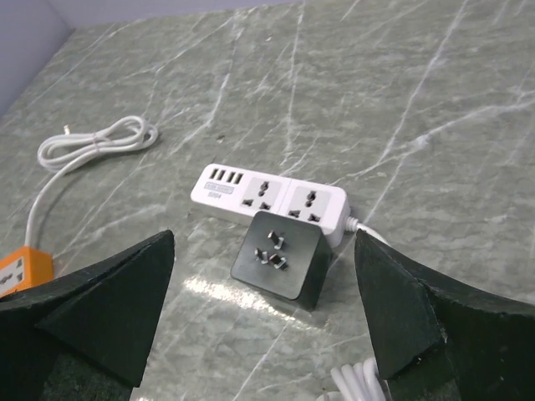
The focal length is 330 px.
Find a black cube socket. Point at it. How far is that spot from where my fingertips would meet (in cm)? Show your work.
Where the fingertips would meet: at (261, 239), depth ≈ 14.9 cm
Black cube socket: at (285, 255), depth ≈ 25.1 cm
Ahead = object depth - fingertip depth = 25.1 - 14.9 = 10.2 cm
Right of the fingertips ≈ 1.4 cm
Down from the fingertips ≈ 2.5 cm
Straight-line distance = sqrt(ahead^2 + right^2 + down^2) = sqrt(10.2^2 + 1.4^2 + 2.5^2) = 10.6 cm
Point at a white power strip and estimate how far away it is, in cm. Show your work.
Location: (231, 194)
Edge pixels: (196, 182), (349, 220)
Apparent size = sqrt((349 - 196)^2 + (220 - 182)^2) = 158 px
Real size ≈ 16.3 cm
Depth = focal length * real size / apparent size = 330 * 16.3 / 158 = 34.0 cm
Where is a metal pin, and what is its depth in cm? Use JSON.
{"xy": [277, 240], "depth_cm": 25.6}
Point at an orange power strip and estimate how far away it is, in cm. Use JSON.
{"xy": [28, 267], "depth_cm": 36.0}
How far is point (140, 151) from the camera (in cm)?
45.3
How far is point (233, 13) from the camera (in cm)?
56.7
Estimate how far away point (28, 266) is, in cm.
36.2
